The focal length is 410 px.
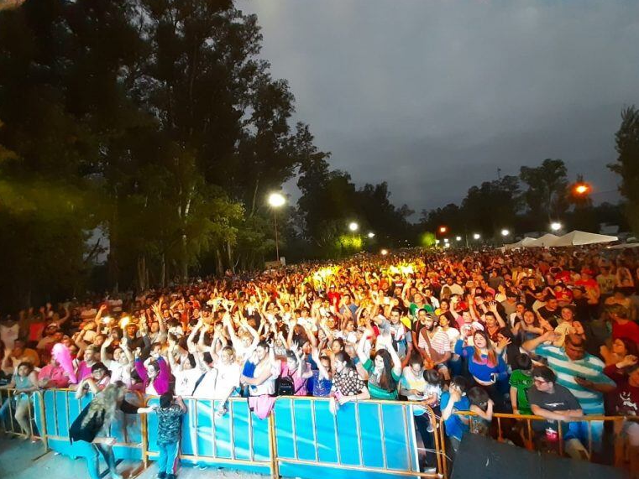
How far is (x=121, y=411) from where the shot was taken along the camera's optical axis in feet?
17.1

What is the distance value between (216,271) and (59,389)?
26.7 m

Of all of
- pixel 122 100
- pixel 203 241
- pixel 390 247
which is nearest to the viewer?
pixel 122 100

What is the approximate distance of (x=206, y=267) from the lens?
35014 mm

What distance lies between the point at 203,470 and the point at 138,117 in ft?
50.3

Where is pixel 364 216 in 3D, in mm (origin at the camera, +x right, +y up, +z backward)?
(6459, 3278, -58896)

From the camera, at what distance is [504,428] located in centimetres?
425

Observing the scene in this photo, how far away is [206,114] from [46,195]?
14.4 meters

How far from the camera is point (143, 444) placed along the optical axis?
5.10 m

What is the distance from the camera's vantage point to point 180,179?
22.2 m

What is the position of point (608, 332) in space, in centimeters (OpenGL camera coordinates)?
(477, -154, -671)

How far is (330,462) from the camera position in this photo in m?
4.42

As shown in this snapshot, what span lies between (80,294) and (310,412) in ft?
52.3

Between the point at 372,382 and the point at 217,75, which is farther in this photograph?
the point at 217,75

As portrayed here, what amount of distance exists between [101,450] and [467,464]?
163 inches

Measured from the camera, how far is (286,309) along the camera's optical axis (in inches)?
368

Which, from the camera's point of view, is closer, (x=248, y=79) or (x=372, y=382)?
(x=372, y=382)

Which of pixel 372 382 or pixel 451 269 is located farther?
pixel 451 269

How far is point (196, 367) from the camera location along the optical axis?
5.40 m

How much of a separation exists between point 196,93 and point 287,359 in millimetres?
23968

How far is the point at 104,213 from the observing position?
57.5 feet

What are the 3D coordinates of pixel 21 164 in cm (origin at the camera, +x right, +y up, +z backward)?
(-959, 240, -1309)

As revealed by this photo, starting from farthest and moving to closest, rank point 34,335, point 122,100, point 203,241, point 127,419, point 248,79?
point 248,79 → point 203,241 → point 122,100 → point 34,335 → point 127,419
